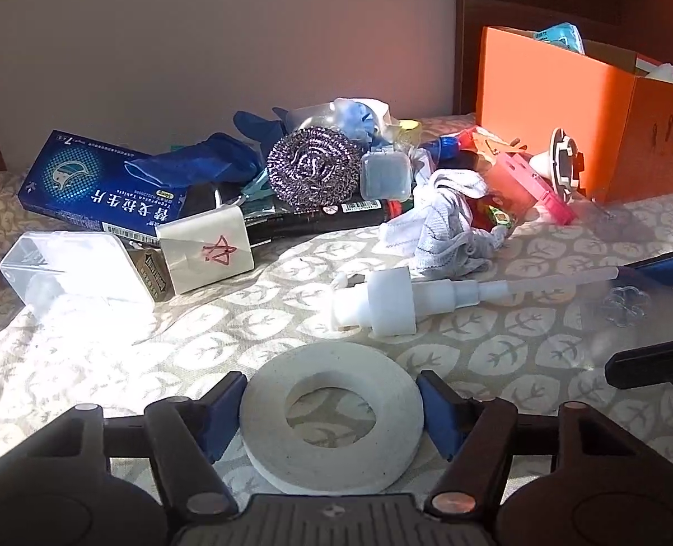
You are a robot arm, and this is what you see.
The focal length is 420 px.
(1) Identify whichever of the surface at column 492, row 388 and the surface at column 291, row 65 lies farther from the camera.
Solution: surface at column 291, row 65
(2) depth of the orange box seen at column 596, row 106
[centimetres]
Solution: 24.0
(3) What is the distance between the camera and the surface at column 146, row 128? [centimetres]
Solution: 36.6
(4) Is the separation between the leaf-print bed cover seen at column 42, row 369 and the camera under 8.5 cm?
Solution: no
(5) distance from camera to the surface at column 266, row 252? [centimetres]
Solution: 25.7
(6) what is distance between the leaf-print bed cover seen at column 42, row 369 and the orange box seen at column 596, row 106
[centimetres]
Solution: 39.5
(7) please estimate depth for the surface at column 354, row 373
[centimetres]
Solution: 14.2
